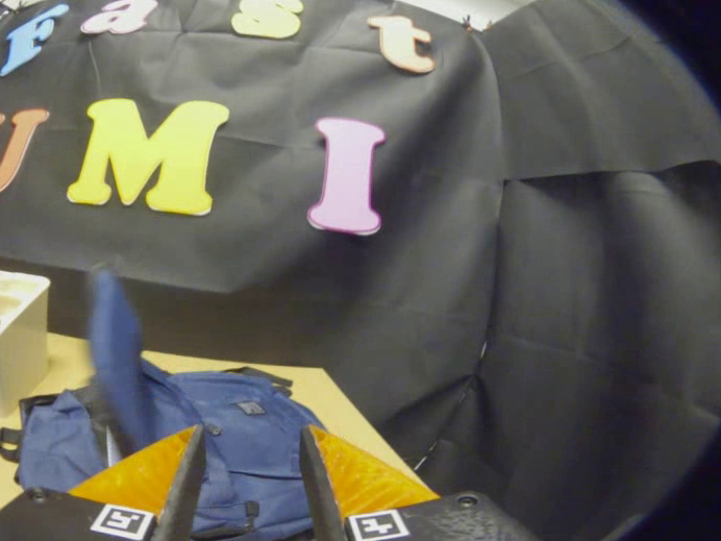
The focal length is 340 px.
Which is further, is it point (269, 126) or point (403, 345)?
point (403, 345)

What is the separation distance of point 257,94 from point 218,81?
10.6cm

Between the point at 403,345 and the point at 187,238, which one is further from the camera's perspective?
the point at 403,345

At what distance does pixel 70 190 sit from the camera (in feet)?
1.81

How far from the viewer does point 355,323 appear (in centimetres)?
78.7

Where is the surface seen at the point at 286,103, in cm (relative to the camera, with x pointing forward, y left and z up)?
(71.4, 14.0, 45.1)

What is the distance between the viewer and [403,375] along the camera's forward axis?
0.82m

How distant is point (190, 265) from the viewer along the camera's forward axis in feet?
2.11

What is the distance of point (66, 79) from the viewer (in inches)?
20.45

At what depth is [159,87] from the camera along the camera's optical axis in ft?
2.02

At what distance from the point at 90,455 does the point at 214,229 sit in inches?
21.29

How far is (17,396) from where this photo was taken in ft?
0.86

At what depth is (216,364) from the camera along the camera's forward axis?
0.69 metres

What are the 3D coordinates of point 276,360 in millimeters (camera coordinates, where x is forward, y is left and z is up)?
(755, 188, -235)

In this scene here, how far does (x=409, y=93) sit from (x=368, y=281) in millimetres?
568

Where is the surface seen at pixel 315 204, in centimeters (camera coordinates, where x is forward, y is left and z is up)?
(71.3, 8.9, 15.9)

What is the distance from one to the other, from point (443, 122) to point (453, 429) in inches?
36.37

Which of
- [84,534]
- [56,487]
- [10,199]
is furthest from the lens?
[10,199]

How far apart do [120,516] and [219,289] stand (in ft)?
2.18

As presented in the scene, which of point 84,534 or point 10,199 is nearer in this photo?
point 84,534

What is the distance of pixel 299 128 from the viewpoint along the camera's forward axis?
719 mm

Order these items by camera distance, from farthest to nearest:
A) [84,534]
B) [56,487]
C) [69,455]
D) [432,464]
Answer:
[432,464]
[69,455]
[56,487]
[84,534]

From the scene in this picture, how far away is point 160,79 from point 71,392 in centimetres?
80.3
